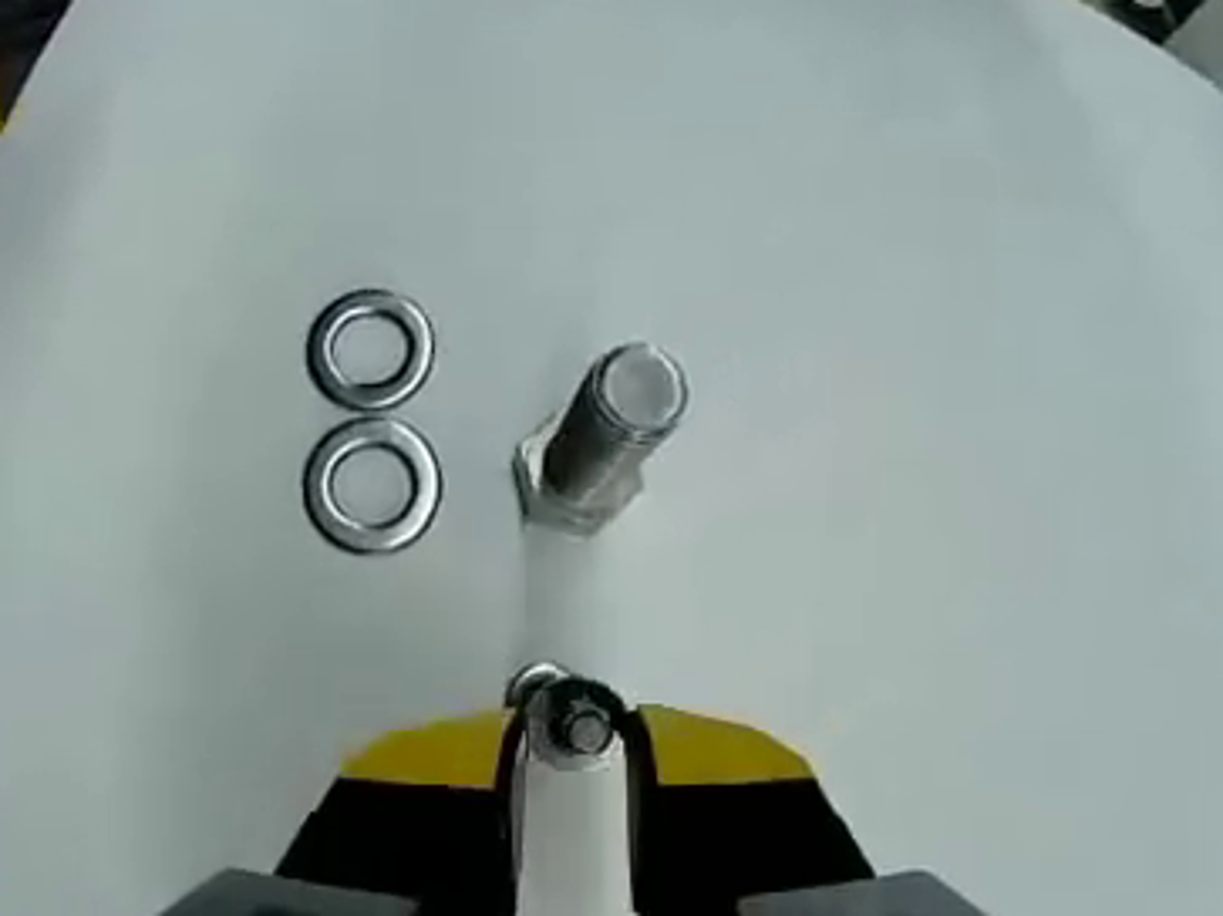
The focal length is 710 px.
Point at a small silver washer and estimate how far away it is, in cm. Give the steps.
Location: (392, 439)
Endpoints: (304, 486), (439, 486)
Size in the image = 439 - 304 = 135 px
True size ≈ 3.6 cm
Depth = focal length * true size / size in the image = 710 * 3.6 / 135 = 18.9 cm
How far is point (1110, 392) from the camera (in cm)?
23.7
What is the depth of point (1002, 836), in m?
0.166
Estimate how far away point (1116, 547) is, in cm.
21.1
